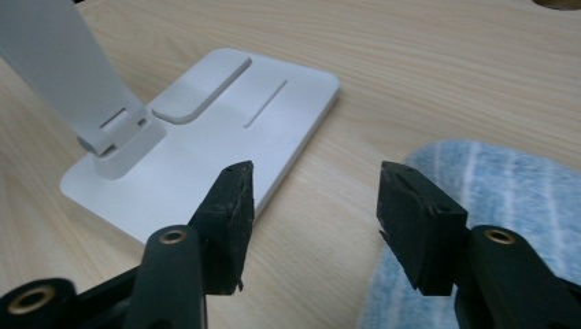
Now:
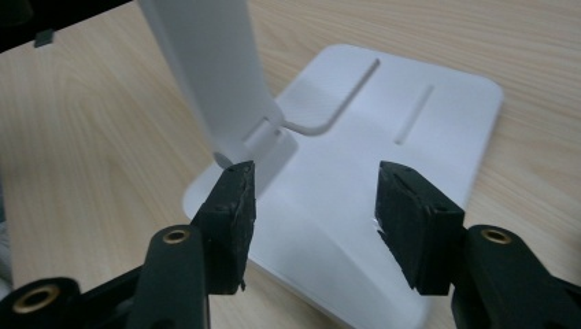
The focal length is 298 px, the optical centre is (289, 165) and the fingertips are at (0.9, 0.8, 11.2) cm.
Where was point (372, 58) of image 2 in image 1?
[245, 58]
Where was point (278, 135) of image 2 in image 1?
[143, 123]
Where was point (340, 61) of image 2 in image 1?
[219, 62]
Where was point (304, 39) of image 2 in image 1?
[203, 49]
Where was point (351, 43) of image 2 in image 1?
[238, 48]
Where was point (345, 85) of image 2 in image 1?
[216, 82]
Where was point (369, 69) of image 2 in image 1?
[240, 67]
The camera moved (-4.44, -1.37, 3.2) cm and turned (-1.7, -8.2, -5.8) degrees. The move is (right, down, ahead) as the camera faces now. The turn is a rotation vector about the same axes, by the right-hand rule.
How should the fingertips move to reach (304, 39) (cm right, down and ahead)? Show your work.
In image 1: (203, 49)
Lens distortion: small
Without the rotation = (203, 49) rotated by (1.7, 8.2, 5.8) degrees = (259, 36)
Shift in x = 259 - 304 = -45 px
Pixels from centre = 259 - 289 = -30 px
Depth = (focal length * move right - pixels from centre * move ahead) / shift = (298 * (-4.44) - (-30) * 3.2) / (-45) = (-1323.12 - (-96)) / (-45) = -1227.12 / (-45) = 27.3 cm
Right of the camera = (x - centre x) * depth / focal length = (304 - 289) * 27.3 / 298 = 1.4 cm
Down from the camera = (y - centre y) * depth / focal length = (39 - 165) * 27.3 / 298 = -11.5 cm
From the fingertips = (right, down, depth) - fingertips = (1.4, -11.5, 27.3) - (0.9, 0.8, 11.2) = (0.5, -12.3, 16.1) cm
Would closing now pinch that exact spot? no
